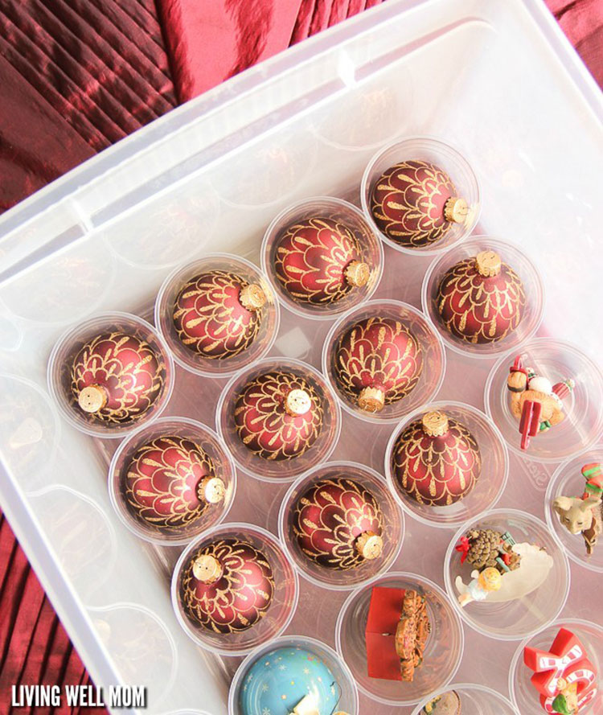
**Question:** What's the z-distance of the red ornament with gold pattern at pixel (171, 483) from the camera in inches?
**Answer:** Maybe 28.9 in.

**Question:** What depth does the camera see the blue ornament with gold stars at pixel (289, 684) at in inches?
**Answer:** That's 28.8 in.

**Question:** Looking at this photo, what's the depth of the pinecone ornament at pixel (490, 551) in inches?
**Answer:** The pinecone ornament at pixel (490, 551) sits about 30.2 in away.

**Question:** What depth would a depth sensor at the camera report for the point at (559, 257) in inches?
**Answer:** 32.5 in.

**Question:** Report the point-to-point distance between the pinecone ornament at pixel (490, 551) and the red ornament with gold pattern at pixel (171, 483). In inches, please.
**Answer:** My estimate is 9.5 in.

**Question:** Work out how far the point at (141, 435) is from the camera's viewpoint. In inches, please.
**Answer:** 30.8 in.

